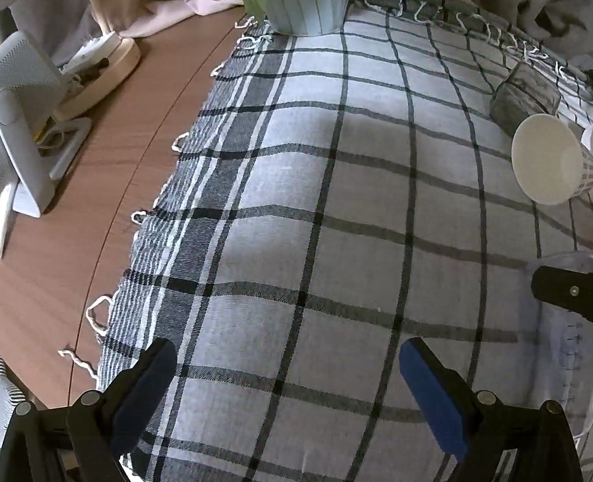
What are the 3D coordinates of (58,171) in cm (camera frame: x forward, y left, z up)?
(22.3, 27.0, 8.7)

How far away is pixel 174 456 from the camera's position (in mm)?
127

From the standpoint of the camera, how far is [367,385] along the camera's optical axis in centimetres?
14.0

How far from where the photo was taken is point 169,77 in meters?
0.275

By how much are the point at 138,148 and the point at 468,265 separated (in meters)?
0.299

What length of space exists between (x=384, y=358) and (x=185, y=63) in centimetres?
38.1

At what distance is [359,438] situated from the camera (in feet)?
0.419

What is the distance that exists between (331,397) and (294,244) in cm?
9.6

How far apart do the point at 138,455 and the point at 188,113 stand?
0.975 feet

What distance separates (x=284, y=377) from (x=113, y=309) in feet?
0.439

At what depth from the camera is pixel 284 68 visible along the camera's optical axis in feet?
0.804

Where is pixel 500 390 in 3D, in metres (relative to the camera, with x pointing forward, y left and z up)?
(0.127, -0.138, -0.095)

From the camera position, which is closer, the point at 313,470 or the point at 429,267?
the point at 313,470

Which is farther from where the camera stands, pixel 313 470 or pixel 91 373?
pixel 91 373

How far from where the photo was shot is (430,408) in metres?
0.071

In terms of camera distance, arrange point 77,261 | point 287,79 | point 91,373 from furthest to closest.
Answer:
point 287,79 > point 77,261 > point 91,373

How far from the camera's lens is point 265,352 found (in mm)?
151

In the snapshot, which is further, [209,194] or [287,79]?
[287,79]

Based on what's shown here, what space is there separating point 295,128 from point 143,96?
21.1 centimetres

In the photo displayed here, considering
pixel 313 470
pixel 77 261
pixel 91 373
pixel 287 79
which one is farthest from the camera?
pixel 287 79

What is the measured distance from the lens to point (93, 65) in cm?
25.7

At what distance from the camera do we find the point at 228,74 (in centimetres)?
25.1

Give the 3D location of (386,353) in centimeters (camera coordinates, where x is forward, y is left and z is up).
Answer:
(14.6, -5.3, -6.4)
